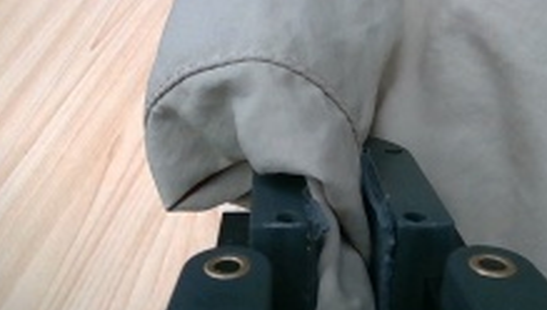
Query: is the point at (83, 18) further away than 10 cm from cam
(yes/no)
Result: Yes
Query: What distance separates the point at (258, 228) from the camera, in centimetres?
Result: 8 cm
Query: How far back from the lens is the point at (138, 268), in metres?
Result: 0.19 m
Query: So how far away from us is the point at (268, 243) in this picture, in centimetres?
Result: 8 cm
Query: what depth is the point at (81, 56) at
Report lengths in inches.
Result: 11 in
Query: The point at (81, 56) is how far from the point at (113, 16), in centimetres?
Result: 3 cm
